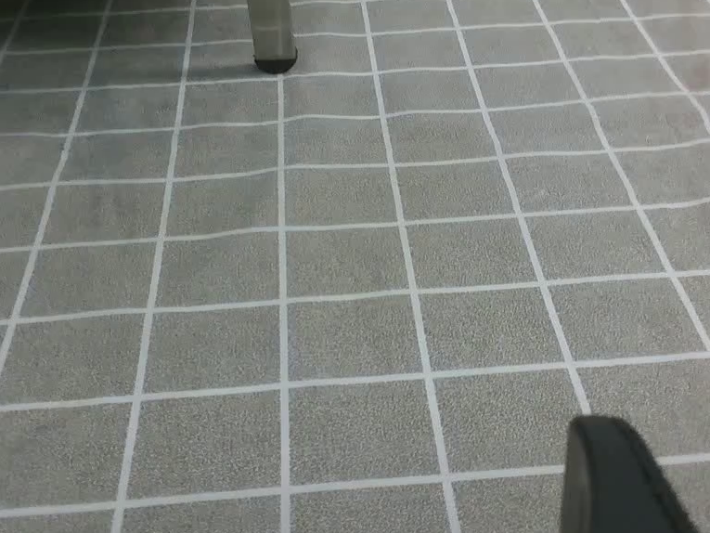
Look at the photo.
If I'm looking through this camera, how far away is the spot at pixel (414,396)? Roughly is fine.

28 centimetres.

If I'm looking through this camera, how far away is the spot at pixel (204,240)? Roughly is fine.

34 centimetres.

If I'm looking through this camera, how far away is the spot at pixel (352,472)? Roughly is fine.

26 centimetres.

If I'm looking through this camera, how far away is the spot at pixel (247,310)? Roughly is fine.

31 centimetres.

